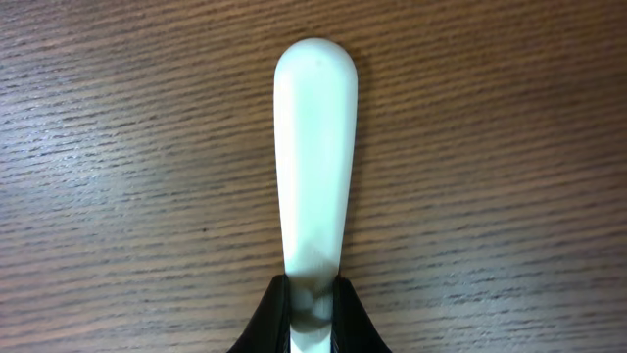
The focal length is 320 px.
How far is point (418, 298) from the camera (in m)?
0.099
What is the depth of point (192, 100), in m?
0.092
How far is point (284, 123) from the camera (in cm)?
8.6
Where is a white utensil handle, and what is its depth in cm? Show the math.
Position in the image: (316, 73)
Opposite edges: (279, 195), (347, 195)
Size in the image = 347 − 279 = 68 px
Actual size ≈ 1.9 cm
Distance from the camera = focal length × actual size ÷ size in the image = 320 × 1.9 ÷ 68 = 8.9 cm
